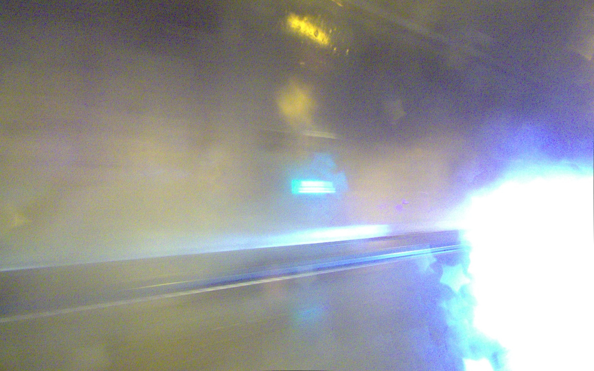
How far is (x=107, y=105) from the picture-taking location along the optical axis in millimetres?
5239

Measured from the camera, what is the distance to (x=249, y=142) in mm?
6615

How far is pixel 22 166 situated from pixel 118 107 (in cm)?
164

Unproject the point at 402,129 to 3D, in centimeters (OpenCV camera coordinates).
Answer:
(305, -165, 901)

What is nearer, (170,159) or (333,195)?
(170,159)

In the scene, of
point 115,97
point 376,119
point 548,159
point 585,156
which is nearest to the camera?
point 115,97

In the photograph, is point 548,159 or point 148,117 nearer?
point 148,117

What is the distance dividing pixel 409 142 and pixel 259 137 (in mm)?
4818

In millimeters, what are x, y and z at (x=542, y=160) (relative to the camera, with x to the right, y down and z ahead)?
(11356, -1212, 14249)

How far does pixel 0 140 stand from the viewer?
15.1 ft

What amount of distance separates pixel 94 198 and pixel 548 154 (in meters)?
18.1

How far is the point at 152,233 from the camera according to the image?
5.54m

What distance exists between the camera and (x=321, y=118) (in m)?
7.47

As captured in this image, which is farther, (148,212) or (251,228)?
(251,228)

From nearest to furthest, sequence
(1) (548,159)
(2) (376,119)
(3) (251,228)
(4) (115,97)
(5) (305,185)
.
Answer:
1. (4) (115,97)
2. (3) (251,228)
3. (5) (305,185)
4. (2) (376,119)
5. (1) (548,159)

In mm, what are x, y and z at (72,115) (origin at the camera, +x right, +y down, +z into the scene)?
(-3743, -1146, 5030)

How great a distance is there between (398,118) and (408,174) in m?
1.70

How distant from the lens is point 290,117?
23.2 ft

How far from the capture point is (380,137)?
8.52 m

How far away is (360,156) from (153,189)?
5.15 meters

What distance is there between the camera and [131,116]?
544 centimetres

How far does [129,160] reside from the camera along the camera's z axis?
5.47 m

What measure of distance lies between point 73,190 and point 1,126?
1277 mm
